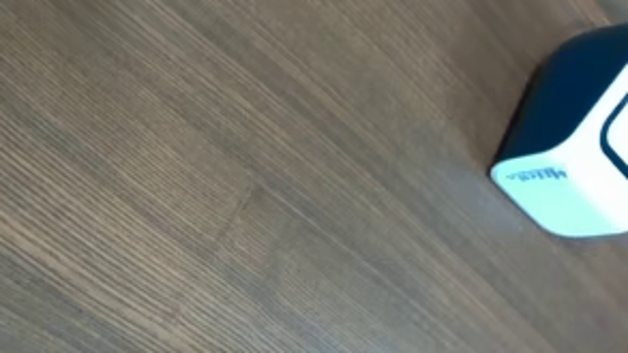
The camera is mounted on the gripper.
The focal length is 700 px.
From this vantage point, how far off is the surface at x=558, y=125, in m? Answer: roughly 0.437 meters
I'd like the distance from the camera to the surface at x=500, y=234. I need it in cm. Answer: roughly 47.4 centimeters
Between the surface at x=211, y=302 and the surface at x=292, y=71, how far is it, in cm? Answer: roughly 13.0 centimeters
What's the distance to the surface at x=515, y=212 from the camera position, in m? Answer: roughly 0.483 meters
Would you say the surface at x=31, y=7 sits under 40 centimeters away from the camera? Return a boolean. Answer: true
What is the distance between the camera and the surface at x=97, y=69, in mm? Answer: roughly 311 millimeters
